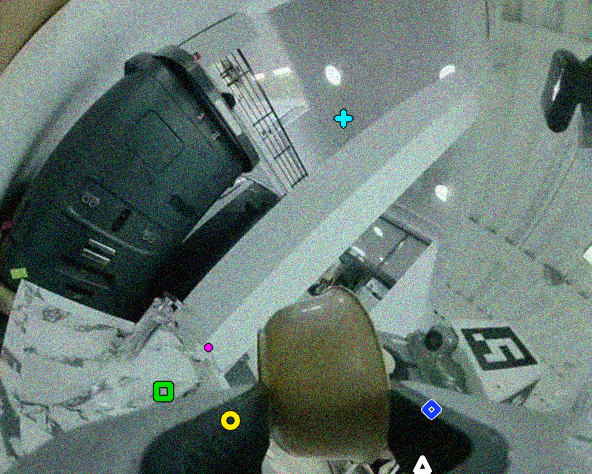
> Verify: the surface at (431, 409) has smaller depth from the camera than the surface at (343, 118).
Yes
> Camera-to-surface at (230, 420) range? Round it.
Somewhere near 2 inches.
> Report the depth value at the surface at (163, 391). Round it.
The camera is 15 inches from the surface at (163, 391).
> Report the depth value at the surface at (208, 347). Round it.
The surface at (208, 347) sits about 25 inches away.
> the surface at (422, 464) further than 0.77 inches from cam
Yes
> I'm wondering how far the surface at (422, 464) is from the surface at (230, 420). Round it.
Roughly 3 inches in a straight line.
